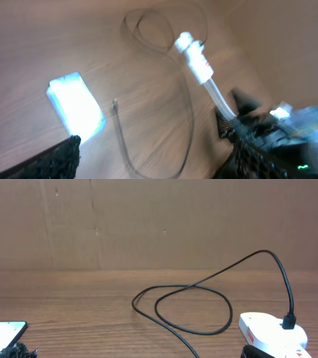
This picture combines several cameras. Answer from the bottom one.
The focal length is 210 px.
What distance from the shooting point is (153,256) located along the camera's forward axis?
0.623 metres

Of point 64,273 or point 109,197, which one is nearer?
point 109,197

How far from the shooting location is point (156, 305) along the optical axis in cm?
45.1

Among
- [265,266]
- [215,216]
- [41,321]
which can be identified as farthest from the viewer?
[265,266]

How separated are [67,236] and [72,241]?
0.71 inches

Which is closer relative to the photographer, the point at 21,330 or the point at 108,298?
the point at 21,330

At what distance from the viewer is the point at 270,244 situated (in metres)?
0.614

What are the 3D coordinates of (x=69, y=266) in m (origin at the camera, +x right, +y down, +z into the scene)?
(-0.277, -0.005, 0.633)

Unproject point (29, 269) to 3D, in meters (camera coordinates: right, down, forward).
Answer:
(-0.411, 0.003, 0.636)

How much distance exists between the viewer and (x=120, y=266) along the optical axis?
0.633m

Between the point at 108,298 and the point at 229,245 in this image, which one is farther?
the point at 229,245

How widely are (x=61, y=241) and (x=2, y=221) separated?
0.181m

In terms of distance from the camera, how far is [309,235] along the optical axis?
605mm

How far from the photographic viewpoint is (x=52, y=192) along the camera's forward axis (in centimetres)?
55.1

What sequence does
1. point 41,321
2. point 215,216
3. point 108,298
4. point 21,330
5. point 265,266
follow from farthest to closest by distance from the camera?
point 265,266, point 215,216, point 108,298, point 41,321, point 21,330

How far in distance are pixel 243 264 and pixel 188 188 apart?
0.266 metres

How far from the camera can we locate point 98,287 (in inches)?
20.83

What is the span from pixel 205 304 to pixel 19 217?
556 millimetres

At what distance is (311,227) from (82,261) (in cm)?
63.2

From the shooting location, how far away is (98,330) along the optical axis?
0.379 meters

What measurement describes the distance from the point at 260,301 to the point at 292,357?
0.673ft

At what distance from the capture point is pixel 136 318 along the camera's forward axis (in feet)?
1.352

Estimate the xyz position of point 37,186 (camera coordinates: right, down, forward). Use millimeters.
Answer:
(-325, -220, 544)
